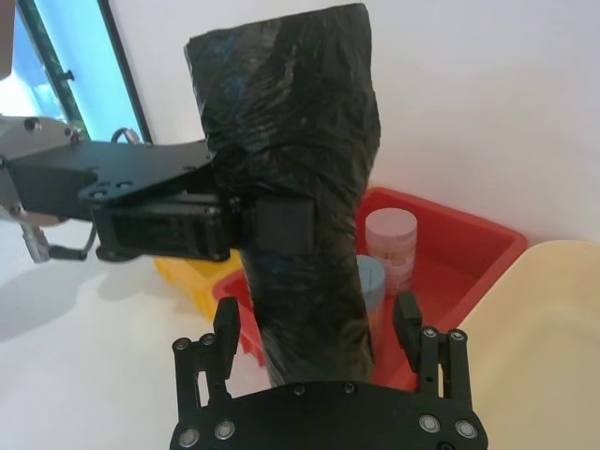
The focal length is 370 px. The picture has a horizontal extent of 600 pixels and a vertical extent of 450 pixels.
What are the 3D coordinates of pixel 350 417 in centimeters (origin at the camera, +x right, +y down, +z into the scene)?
(1.4, 5.3, 10.1)

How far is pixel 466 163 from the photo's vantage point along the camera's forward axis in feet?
1.19

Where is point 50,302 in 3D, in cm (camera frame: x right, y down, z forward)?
(-30.2, 9.3, 43.9)

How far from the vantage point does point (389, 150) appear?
422 mm

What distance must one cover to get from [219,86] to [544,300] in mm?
352

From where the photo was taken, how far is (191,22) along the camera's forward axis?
58.6 centimetres

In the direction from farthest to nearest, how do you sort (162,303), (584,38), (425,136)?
(162,303) → (425,136) → (584,38)

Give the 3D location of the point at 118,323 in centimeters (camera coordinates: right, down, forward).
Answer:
(-19.9, 10.8, 39.8)

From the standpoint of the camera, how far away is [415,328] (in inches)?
6.12

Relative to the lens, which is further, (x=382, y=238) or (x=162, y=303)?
(x=162, y=303)

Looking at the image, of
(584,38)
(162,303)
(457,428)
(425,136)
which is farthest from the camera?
(162,303)

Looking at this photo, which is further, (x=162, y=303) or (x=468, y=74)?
(x=162, y=303)

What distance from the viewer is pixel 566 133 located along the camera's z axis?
0.29 metres

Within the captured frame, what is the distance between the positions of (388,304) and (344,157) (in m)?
0.28

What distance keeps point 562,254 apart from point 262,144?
0.31m

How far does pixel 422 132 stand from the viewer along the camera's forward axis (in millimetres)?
383

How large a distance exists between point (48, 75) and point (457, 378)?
167.5cm

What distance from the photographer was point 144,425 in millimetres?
304

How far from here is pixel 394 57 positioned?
1.212ft

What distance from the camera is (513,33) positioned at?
0.29m

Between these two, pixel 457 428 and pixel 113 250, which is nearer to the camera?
pixel 457 428

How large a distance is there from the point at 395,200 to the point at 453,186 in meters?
0.06
